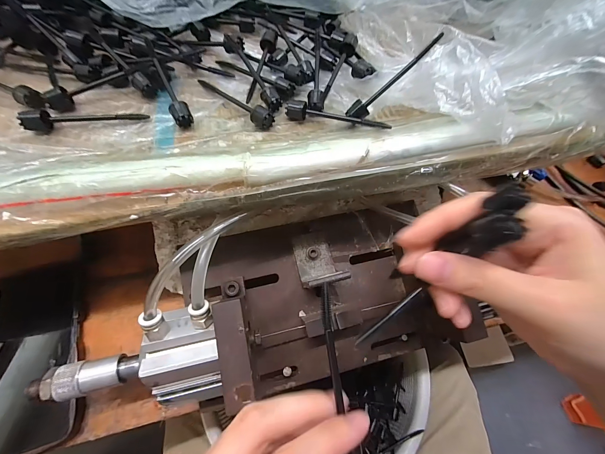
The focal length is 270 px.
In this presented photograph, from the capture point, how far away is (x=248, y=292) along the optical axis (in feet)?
0.843

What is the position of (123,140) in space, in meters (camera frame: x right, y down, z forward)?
(-0.140, -0.068, 0.213)

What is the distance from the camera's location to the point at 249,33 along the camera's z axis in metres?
0.289

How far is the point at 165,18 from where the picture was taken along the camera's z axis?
0.211 m

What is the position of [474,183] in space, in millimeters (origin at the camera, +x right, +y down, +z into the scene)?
(244, -62, 385)

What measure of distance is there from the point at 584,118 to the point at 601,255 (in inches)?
7.25

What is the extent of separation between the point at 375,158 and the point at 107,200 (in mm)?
188

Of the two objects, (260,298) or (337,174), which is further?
(260,298)

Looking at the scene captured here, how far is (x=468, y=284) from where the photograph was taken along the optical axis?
132mm

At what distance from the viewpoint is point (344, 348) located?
25.8cm

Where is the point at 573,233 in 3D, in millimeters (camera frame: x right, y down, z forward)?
(125, 3, 125)

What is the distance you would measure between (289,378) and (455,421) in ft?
1.026

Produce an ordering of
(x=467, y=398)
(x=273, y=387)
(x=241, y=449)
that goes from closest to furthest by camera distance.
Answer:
(x=241, y=449), (x=273, y=387), (x=467, y=398)

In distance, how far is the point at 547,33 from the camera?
19.7 centimetres

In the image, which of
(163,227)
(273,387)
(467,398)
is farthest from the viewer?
(467,398)

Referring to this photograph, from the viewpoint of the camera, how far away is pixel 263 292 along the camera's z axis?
0.259m

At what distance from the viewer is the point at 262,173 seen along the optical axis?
189mm

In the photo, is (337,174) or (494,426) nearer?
(337,174)

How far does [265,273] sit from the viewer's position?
263 millimetres

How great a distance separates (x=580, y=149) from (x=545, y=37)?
0.110 meters

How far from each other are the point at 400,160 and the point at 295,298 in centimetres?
15.3

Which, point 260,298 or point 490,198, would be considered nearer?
point 490,198

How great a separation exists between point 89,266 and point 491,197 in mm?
372
